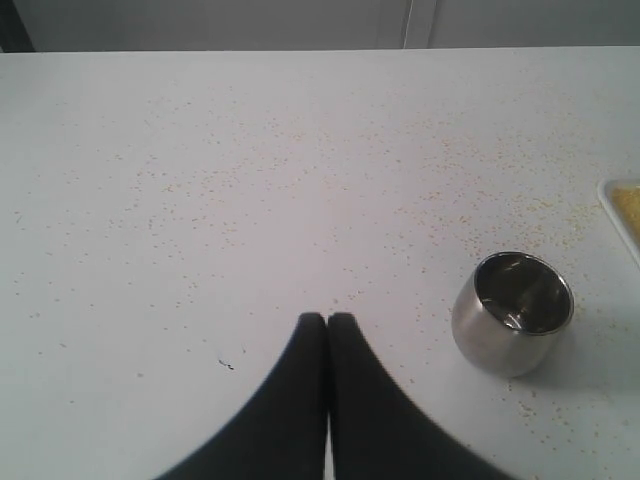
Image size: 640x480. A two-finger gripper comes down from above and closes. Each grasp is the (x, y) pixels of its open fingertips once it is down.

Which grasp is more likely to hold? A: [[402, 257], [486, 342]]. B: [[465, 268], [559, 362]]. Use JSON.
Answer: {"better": "B", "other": "finger_hits_object"}

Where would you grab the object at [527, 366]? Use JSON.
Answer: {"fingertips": [[454, 275], [572, 344]]}

